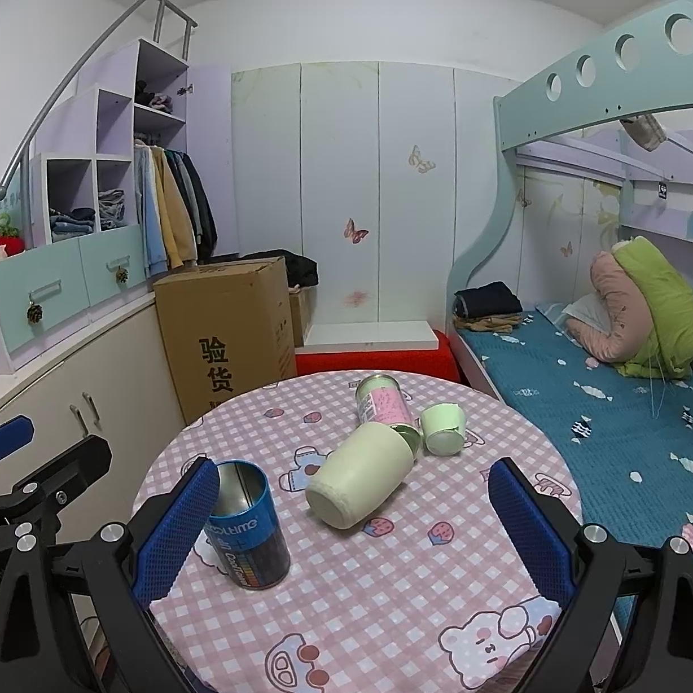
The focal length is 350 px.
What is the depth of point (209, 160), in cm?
147.5
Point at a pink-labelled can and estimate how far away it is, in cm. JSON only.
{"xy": [382, 404], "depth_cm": 44.5}
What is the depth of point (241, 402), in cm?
59.3
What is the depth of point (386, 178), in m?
1.605
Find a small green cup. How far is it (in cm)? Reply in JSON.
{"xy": [444, 429], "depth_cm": 41.7}
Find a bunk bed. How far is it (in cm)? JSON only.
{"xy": [636, 407], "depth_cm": 95.1}
